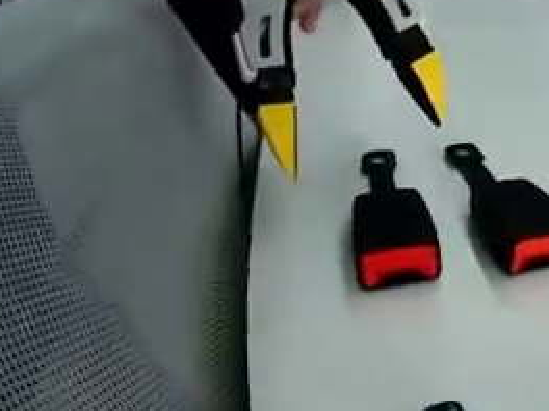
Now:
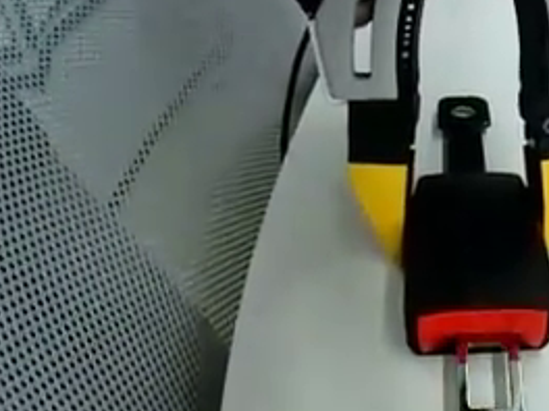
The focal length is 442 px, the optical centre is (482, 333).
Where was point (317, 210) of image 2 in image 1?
[286, 234]
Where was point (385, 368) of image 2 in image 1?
[351, 307]
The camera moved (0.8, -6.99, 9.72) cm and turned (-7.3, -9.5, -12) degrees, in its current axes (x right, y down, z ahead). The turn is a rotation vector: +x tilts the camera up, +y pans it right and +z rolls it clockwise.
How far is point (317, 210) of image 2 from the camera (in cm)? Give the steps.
Match in image 1: (286, 234)
Lens distortion: too large to triangulate
Depth by eye ≈ 18.7 cm
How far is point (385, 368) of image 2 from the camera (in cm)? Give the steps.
Match in image 1: (351, 307)
Lens distortion: small
With the camera's turn undone = (351, 307) rotated by (7.3, 9.5, 12) degrees = (439, 233)
Shift in y = 233 - 368 = -135 px
Pixels from centre = 233 - 333 = -100 px
Depth = (focal length × move down - pixels from centre × move ahead) / shift = (442 × (-6.99) - (-100) × 9.72) / (-135) = (-3089.58 - (-972)) / (-135) = -2117.58 / (-135) = 15.7 cm
